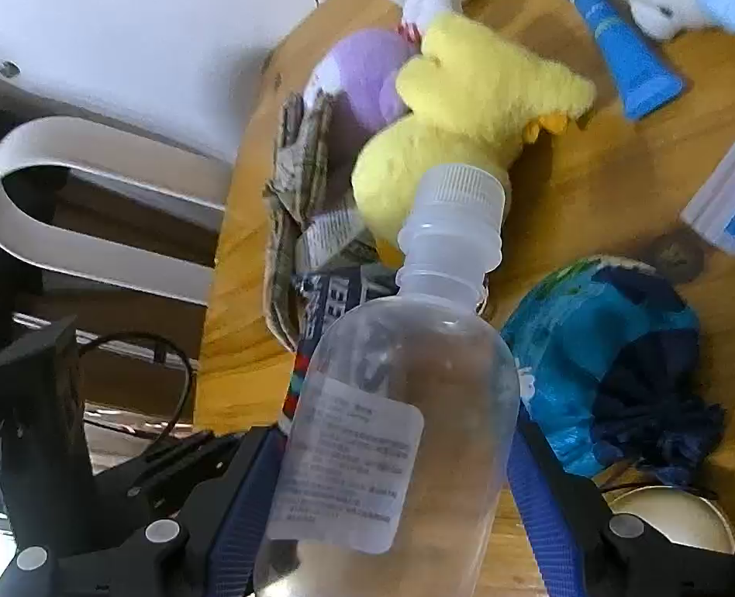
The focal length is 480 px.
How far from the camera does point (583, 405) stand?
0.400 feet

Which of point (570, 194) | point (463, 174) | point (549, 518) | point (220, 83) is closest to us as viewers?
point (549, 518)

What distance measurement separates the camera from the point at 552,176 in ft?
0.600

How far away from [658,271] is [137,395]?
84.1cm

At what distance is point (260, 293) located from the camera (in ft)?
1.196

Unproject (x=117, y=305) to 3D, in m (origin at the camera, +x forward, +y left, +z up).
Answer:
(0.741, 0.427, -0.011)

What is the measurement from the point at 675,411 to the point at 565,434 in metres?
0.033

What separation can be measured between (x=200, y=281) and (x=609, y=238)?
0.655 meters

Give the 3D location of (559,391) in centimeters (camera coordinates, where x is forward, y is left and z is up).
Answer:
(12.5, -5.4, -2.6)

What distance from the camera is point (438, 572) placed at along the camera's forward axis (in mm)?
91

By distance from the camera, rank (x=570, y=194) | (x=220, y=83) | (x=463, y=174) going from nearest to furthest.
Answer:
(x=463, y=174) < (x=570, y=194) < (x=220, y=83)

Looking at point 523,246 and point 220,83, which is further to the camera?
point 220,83

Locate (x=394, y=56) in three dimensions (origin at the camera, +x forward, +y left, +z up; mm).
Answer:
(223, -12, 124)

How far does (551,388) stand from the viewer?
126mm

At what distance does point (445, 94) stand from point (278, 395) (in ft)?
0.698

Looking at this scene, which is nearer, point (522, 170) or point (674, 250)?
point (674, 250)

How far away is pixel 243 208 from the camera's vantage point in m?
0.451

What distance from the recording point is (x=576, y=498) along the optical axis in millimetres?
81

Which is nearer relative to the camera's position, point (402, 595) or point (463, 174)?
point (402, 595)

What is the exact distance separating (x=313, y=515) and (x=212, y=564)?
0.027 metres

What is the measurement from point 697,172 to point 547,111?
0.066 m

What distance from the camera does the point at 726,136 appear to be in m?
0.125

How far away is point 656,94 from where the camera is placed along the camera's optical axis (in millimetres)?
145
